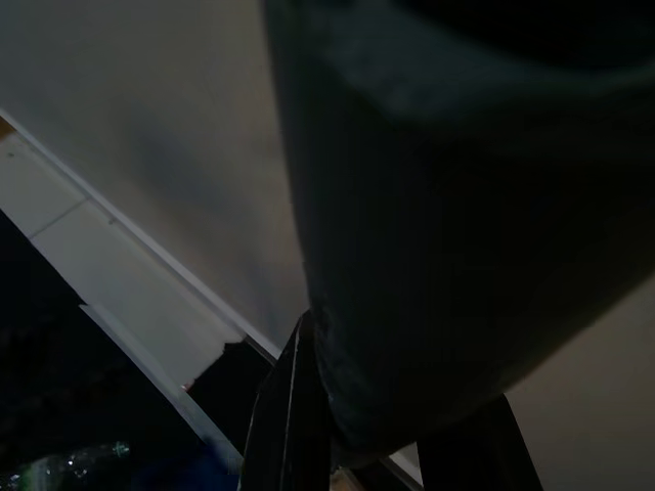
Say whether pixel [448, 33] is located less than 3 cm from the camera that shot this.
no
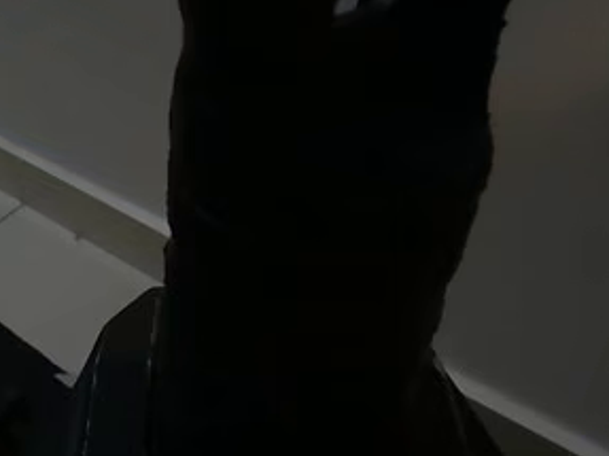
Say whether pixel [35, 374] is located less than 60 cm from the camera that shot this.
no
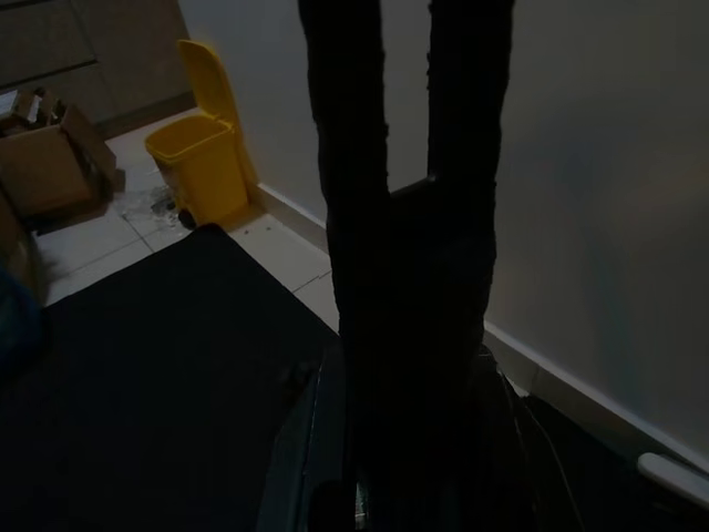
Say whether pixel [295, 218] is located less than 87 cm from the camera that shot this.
no
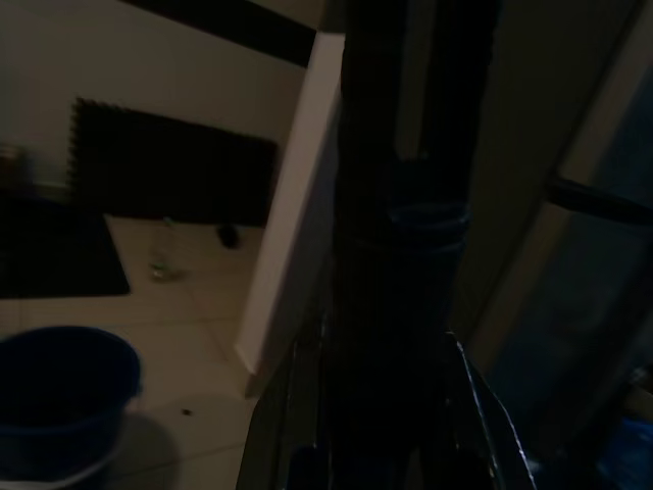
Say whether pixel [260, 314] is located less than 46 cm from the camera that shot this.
no
